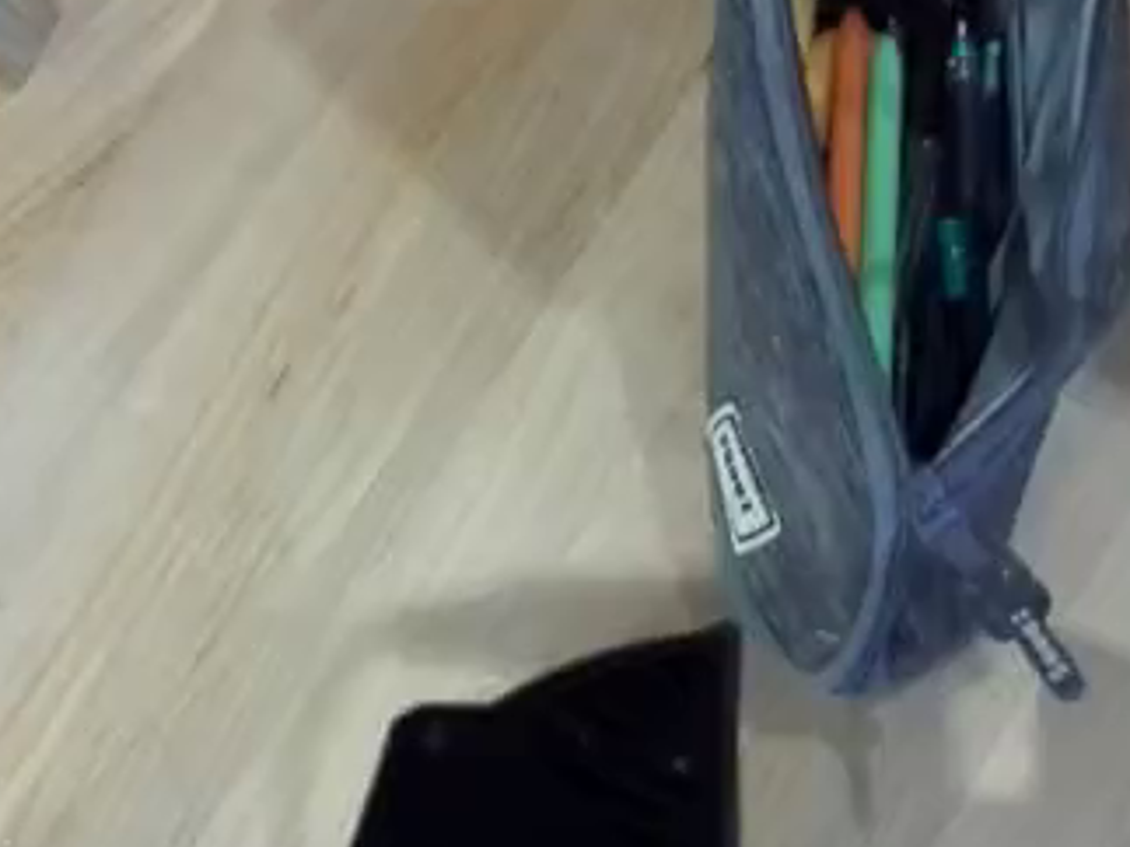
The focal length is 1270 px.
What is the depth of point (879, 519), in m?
0.28
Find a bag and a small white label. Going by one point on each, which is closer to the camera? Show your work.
Bag: at (876, 568), depth ≈ 29.3 cm
Small white label: at (750, 523), depth ≈ 33.3 cm
Compare the depths: 29.3 < 33.3
Closer to the camera: bag
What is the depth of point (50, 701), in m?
0.36
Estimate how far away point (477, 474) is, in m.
0.38
